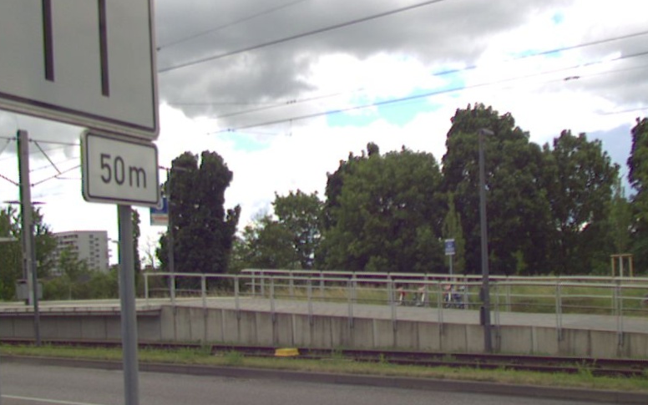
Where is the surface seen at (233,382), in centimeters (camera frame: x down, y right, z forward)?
(272, -140, 1269)

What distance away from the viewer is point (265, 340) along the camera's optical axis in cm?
2147

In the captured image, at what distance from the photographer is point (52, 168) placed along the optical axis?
32.0 meters

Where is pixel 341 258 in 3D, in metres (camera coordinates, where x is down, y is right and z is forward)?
(2.93, 0.87, 44.57)

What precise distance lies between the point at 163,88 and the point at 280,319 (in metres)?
17.3

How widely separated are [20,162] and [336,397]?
930 inches

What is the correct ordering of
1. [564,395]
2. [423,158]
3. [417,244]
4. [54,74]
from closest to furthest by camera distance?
[54,74]
[564,395]
[417,244]
[423,158]

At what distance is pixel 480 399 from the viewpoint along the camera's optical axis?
1040 centimetres

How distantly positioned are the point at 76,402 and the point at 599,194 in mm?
39852

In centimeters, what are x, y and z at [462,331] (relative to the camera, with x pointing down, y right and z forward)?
(279, 305, 1844)

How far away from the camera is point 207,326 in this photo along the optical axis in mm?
22659

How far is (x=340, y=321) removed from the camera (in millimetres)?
20287

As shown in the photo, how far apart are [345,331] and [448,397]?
9707 mm

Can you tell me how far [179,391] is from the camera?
38.0 feet

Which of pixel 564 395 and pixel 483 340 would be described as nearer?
pixel 564 395

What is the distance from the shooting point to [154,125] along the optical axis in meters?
4.37

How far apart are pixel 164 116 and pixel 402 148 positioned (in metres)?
43.6

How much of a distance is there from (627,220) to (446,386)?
27.4 m

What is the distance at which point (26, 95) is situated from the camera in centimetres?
352

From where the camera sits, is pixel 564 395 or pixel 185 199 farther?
pixel 185 199

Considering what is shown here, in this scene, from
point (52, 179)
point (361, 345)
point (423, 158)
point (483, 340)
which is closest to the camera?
point (483, 340)

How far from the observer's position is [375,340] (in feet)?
64.6

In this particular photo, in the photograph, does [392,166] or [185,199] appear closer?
[392,166]
